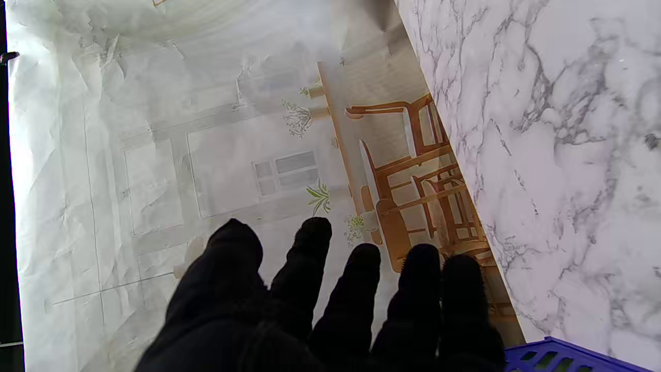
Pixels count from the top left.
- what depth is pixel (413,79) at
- around 26.9 inches
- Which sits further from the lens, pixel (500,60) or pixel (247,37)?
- pixel (247,37)
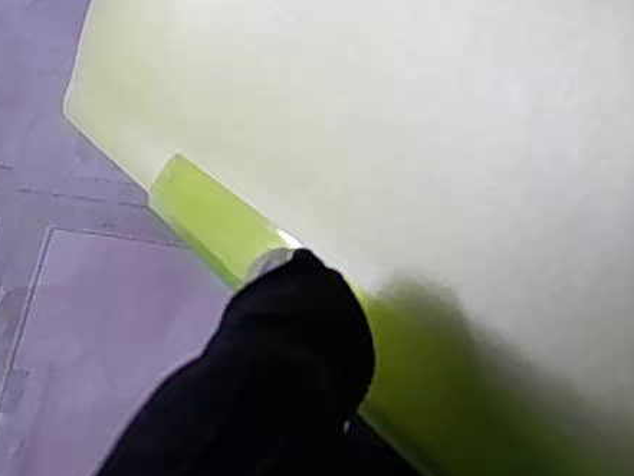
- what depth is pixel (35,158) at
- around 28.2 inches
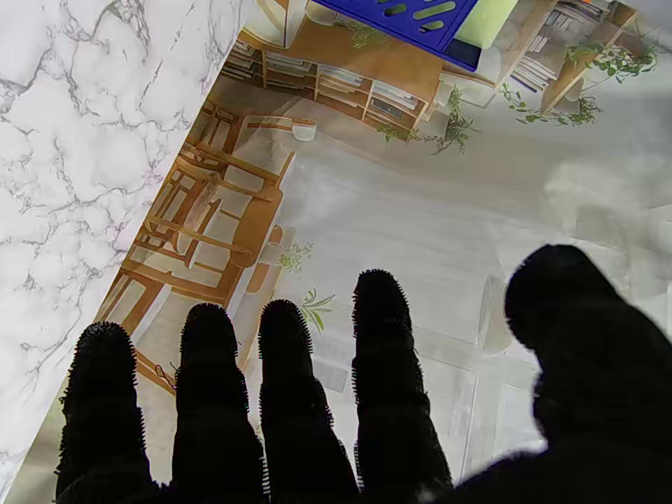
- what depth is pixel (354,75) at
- around 33.3 inches
